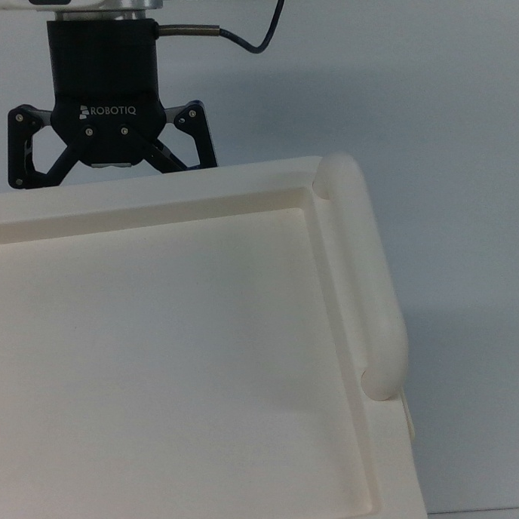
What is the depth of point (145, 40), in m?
0.456
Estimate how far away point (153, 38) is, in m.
0.467
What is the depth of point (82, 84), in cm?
45.1
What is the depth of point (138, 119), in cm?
48.4
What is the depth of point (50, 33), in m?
0.456
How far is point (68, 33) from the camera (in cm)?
44.2
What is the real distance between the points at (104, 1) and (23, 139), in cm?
11.7
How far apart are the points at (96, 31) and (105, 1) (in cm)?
2.0
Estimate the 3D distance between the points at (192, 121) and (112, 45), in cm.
7.8
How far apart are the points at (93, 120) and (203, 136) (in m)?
0.080
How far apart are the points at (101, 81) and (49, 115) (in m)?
0.062
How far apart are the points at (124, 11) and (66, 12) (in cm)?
3.8
